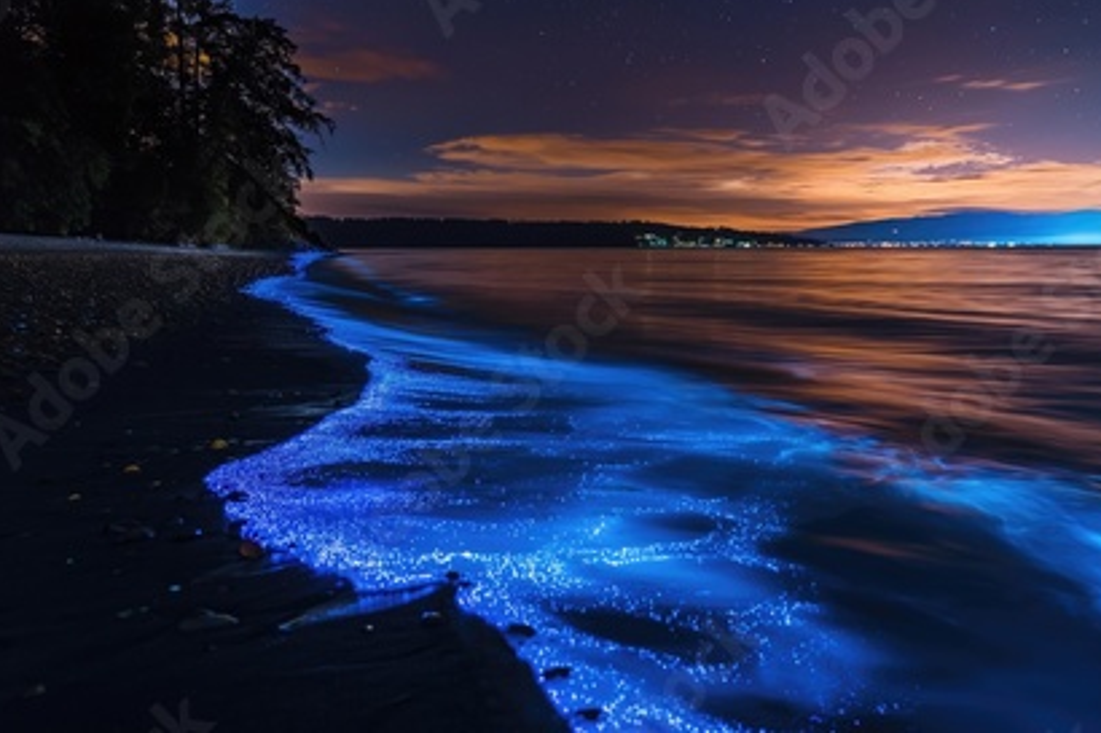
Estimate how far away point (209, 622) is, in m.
3.13
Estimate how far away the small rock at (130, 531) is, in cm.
397.3
